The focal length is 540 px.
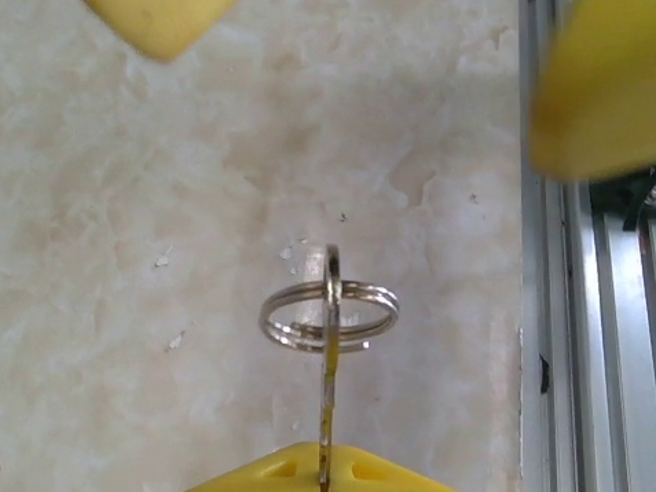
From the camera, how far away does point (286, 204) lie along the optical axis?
1.124 feet

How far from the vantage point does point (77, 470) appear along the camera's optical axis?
0.262 meters

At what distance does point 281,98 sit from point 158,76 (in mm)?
87

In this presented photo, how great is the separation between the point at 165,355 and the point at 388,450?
0.428ft

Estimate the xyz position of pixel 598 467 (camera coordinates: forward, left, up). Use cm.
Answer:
(28.0, -14.4, -11.8)

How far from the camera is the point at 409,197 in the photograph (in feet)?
1.154

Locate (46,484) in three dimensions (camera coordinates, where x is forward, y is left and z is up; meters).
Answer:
(0.258, 0.140, -0.118)

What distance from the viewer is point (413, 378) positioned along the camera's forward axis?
0.975 feet

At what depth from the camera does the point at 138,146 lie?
0.354 meters

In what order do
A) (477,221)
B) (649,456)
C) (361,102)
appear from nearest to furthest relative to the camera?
(649,456) → (477,221) → (361,102)

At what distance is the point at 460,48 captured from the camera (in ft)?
1.369

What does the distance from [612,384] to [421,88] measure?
0.232 meters

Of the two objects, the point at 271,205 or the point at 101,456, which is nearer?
the point at 101,456

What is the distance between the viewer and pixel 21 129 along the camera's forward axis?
353 mm

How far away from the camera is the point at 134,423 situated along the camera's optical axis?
0.275 m

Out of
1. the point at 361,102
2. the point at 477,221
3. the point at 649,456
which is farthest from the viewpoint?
the point at 361,102

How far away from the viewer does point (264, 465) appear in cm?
8.1

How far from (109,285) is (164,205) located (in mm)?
60

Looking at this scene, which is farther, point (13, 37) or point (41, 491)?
point (13, 37)

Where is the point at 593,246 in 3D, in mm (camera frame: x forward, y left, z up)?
(344, -168, -1)

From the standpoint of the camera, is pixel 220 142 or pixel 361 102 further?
pixel 361 102

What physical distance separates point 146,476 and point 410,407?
0.464 feet

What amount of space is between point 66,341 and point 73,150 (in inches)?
5.09
